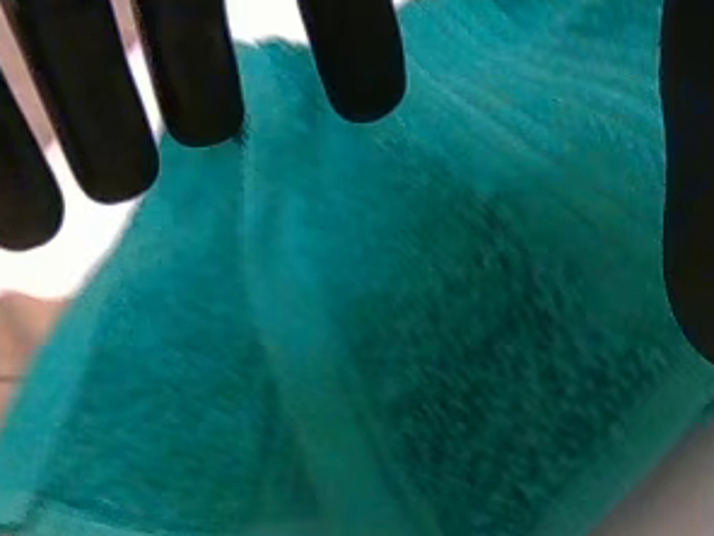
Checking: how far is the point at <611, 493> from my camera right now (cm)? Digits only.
15.0
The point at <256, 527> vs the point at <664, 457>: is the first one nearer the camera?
no
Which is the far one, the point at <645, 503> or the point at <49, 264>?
point at <49, 264>
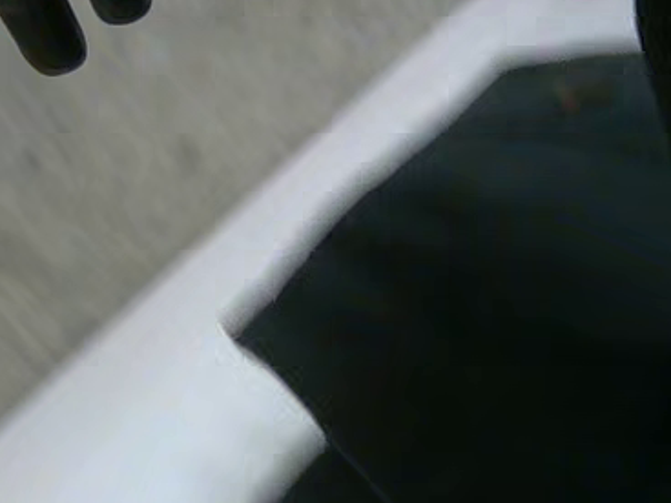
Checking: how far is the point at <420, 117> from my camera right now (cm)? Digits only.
58.9
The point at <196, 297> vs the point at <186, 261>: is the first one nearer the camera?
yes
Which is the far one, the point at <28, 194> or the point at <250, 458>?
point at <28, 194>
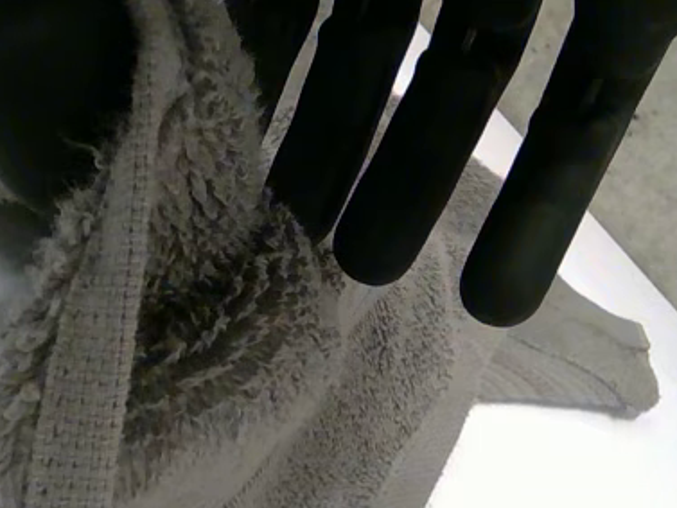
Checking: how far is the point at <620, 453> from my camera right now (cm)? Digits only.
33.6
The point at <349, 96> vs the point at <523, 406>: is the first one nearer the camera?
yes
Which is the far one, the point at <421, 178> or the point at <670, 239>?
point at <670, 239>
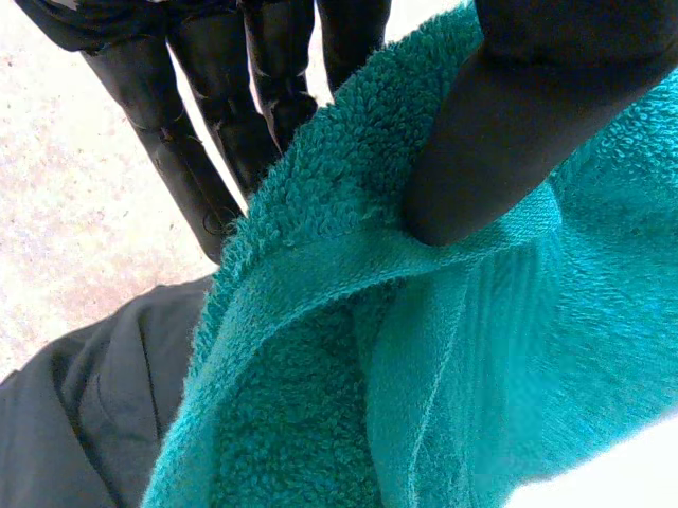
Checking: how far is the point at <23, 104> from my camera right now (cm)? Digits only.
52.9
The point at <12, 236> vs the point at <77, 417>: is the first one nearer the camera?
no
